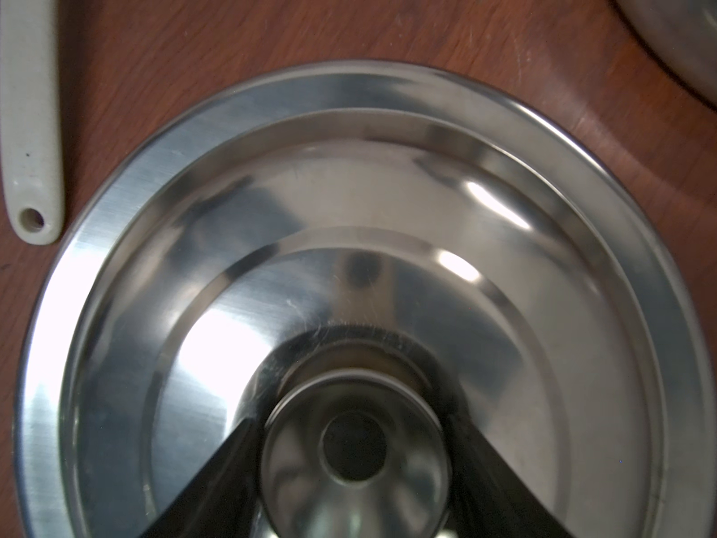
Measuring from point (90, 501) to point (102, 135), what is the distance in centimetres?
12.3

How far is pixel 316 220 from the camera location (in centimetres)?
10.5

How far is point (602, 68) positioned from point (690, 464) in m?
0.137

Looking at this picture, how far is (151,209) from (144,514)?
9.8 cm

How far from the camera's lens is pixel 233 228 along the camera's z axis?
0.104 m

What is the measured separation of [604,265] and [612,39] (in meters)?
0.079

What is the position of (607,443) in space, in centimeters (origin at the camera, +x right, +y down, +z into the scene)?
(8.5, 5.5, 10.3)

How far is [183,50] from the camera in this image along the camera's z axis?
0.114 metres

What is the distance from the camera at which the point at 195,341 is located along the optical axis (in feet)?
0.337

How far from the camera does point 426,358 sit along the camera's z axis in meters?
0.098

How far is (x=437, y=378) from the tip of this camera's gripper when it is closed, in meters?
0.030

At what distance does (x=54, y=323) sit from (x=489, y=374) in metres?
0.148

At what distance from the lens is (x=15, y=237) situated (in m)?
0.116

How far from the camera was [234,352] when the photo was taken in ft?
0.329

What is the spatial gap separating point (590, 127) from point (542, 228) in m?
0.043

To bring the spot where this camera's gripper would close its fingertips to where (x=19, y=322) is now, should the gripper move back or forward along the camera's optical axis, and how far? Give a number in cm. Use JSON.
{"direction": "forward", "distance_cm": 2.0}

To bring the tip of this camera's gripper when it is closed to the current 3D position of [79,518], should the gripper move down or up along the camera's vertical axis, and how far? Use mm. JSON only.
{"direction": "down", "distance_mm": 30}

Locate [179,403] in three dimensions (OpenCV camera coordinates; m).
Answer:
(-0.061, 0.043, 0.103)

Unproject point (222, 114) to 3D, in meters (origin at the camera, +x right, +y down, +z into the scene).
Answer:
(-0.048, -0.050, 0.105)

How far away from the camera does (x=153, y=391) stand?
103 mm

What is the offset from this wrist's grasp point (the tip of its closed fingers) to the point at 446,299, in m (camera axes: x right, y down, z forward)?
(0.029, -0.040, 0.007)

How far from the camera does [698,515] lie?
0.106 meters
